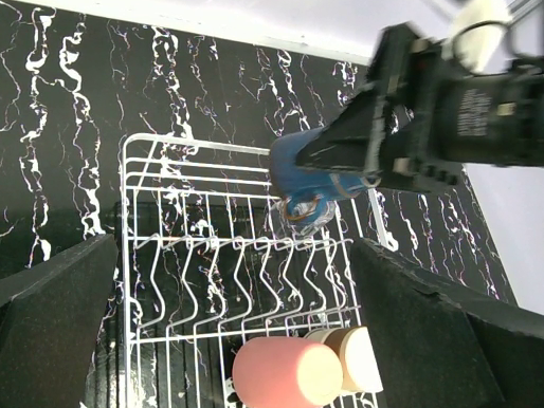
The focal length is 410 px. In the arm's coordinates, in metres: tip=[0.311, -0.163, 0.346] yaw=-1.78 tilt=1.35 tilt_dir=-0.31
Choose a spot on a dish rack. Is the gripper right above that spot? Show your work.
Dish rack: at (217, 277)
Where the gripper would land: (100, 346)
Gap right in the picture ≈ 0.125 m
Gap up in the picture ≈ 0.088 m
Picture right, in the arm's axes = (cos(yaw), sin(yaw)) = (cos(-1.78), sin(-1.78)) = (-0.208, -0.978)
Picture up, in the arm's axes = (-sin(yaw), cos(yaw)) = (0.978, -0.208)
Move = gap right * picture right + gap up * picture up = 0.125 * (-0.208, -0.978) + 0.088 * (0.978, -0.208) = (0.060, -0.141) m
Target = tip + move = (0.311, -0.163) + (0.060, -0.141) = (0.371, -0.304) m
Length of the move = sqrt(0.060^2 + (-0.141)^2) = 0.153 m
Lined up (within 0.02 m)? 0.153 >= 0.02, so no
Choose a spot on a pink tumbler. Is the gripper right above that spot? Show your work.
Pink tumbler: at (283, 375)
Where the gripper would land: (100, 346)
Gap right in the picture ≈ 0.148 m
Gap up in the picture ≈ -0.028 m
Picture right, in the arm's axes = (cos(yaw), sin(yaw)) = (cos(-1.78), sin(-1.78)) = (-0.208, -0.978)
Picture up, in the arm's axes = (-sin(yaw), cos(yaw)) = (0.978, -0.208)
Move = gap right * picture right + gap up * picture up = 0.148 * (-0.208, -0.978) + (-0.028) * (0.978, -0.208) = (-0.058, -0.139) m
Target = tip + move = (0.311, -0.163) + (-0.058, -0.139) = (0.253, -0.302) m
Length of the move = sqrt((-0.058)^2 + (-0.139)^2) = 0.151 m
Lined up (within 0.02 m)? 0.151 >= 0.02, so no
